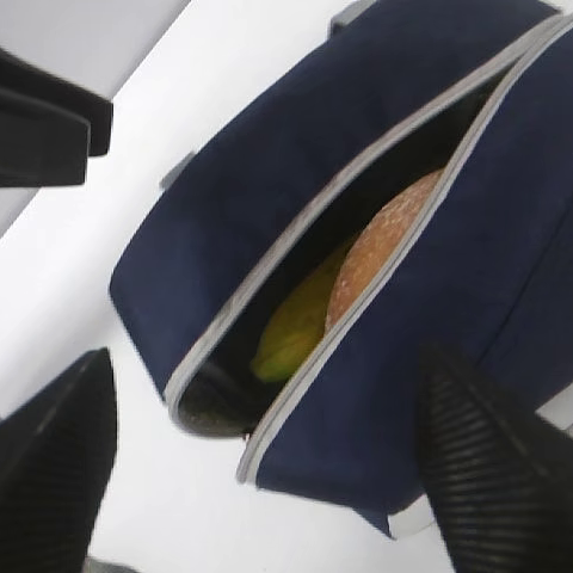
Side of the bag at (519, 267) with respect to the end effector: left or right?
right
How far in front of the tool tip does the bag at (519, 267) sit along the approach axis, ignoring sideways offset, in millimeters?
72
